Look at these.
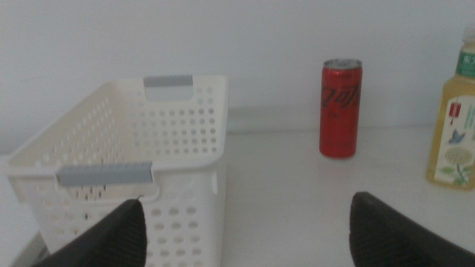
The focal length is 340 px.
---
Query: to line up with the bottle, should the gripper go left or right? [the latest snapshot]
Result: right
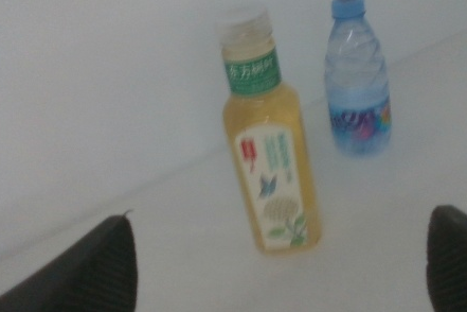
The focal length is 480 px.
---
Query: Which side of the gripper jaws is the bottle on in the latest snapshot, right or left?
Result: right
